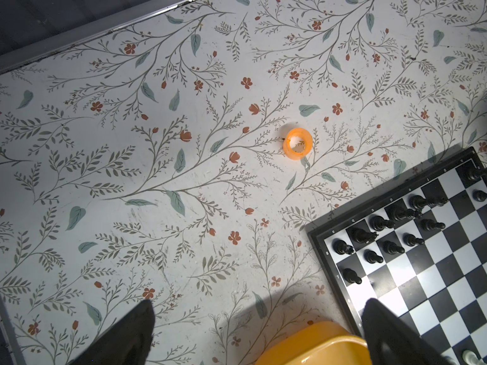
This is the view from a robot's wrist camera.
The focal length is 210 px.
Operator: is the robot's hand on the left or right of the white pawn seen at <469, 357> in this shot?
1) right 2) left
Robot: 2
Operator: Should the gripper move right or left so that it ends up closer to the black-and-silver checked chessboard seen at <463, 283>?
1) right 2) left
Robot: 1
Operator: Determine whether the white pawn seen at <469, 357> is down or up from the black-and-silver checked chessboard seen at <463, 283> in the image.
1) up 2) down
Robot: 2
